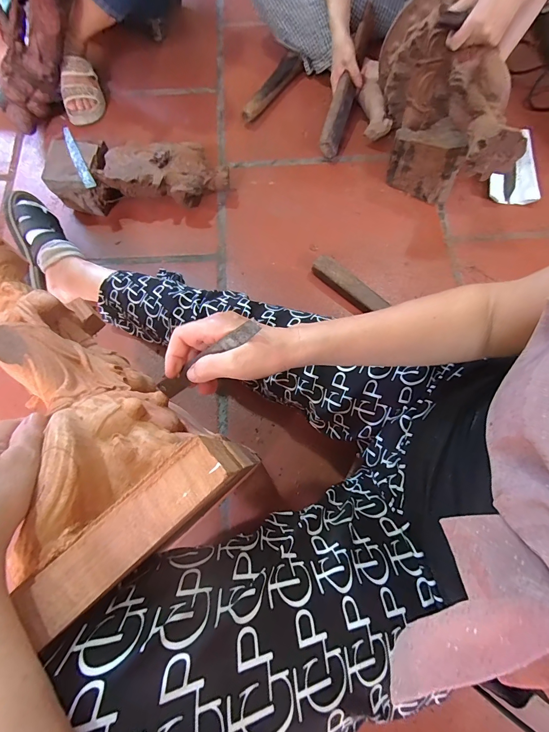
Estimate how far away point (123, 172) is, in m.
0.66
